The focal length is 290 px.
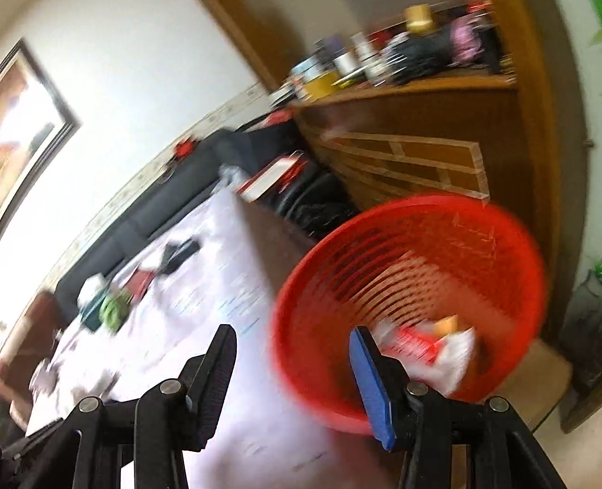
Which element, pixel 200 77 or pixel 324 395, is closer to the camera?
pixel 324 395

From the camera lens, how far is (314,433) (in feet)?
0.591

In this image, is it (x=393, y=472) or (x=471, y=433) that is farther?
(x=393, y=472)

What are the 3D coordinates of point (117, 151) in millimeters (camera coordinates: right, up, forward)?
(-1207, 633, 1549)

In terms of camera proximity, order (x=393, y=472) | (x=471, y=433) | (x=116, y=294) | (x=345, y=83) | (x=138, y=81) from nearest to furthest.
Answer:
1. (x=471, y=433)
2. (x=393, y=472)
3. (x=116, y=294)
4. (x=345, y=83)
5. (x=138, y=81)

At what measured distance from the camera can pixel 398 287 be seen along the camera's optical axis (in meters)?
0.286

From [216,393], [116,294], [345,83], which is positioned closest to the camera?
[216,393]

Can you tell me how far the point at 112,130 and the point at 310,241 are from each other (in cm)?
154.5

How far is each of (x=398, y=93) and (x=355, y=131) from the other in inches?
9.24

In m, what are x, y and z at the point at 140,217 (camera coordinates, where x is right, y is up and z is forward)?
(-0.977, 0.175, 1.551)

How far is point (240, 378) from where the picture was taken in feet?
0.836

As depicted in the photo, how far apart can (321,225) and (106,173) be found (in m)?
1.534

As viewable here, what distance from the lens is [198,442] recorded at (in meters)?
0.059

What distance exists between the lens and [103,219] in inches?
66.05

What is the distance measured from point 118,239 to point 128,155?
56.0cm

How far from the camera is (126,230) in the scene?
1549 millimetres

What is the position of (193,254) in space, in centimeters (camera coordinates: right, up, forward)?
(-22.7, -1.9, 57.5)

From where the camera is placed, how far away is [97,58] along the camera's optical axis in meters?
1.218

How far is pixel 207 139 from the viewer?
5.227ft

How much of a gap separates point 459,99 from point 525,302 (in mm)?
336

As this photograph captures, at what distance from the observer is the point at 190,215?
81.2 cm

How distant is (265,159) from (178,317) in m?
1.098

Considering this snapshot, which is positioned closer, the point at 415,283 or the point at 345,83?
the point at 415,283
